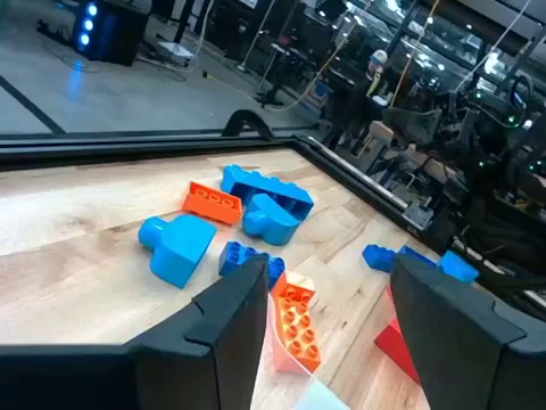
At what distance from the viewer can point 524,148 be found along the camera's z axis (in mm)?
613

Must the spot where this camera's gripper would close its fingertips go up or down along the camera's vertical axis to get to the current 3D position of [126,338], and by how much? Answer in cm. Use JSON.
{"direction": "down", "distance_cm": 6.3}

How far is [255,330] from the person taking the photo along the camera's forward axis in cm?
8.7

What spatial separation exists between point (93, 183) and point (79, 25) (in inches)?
120.61

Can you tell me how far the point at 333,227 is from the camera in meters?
0.465

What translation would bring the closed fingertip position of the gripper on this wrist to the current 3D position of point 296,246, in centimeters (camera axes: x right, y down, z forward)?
(0.9, 2.5, 28.7)

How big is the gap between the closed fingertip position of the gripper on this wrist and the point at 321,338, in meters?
0.214

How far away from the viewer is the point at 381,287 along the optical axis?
0.399 meters

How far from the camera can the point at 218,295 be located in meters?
0.078

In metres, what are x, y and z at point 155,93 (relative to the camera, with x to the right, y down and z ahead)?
(-0.805, -0.763, 2.588)

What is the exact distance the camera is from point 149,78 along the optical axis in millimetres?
2775

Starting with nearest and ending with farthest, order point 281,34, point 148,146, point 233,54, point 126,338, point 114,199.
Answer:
point 126,338 < point 114,199 < point 148,146 < point 281,34 < point 233,54

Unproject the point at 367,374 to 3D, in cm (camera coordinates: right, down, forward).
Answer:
(7.7, 13.6, 29.1)

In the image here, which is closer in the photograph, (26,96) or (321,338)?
(321,338)

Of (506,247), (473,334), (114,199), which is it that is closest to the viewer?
(473,334)

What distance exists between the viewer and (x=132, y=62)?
3114 mm

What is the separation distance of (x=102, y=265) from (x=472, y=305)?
25.7cm

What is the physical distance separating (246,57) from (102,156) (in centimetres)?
346.8

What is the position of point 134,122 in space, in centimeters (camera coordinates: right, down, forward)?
(-77.9, -46.7, 213.7)

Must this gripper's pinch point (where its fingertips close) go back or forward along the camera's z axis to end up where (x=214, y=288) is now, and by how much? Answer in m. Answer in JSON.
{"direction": "back", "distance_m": 0.025}

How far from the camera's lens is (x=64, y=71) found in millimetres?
2298

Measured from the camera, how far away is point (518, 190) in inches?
25.46

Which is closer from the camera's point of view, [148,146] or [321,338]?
[321,338]

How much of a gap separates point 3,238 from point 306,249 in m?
0.260

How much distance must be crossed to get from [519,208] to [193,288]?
64.2 cm

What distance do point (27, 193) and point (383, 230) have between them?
0.422m
